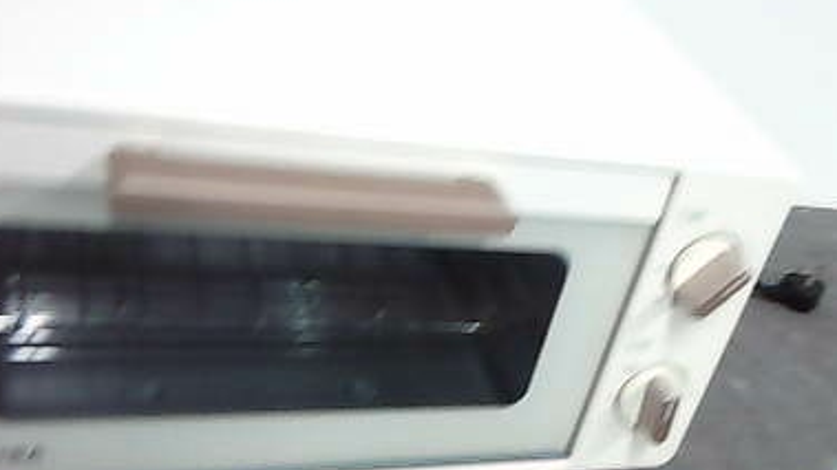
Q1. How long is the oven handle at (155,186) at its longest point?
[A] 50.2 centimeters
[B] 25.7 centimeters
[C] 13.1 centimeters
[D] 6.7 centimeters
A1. [C]

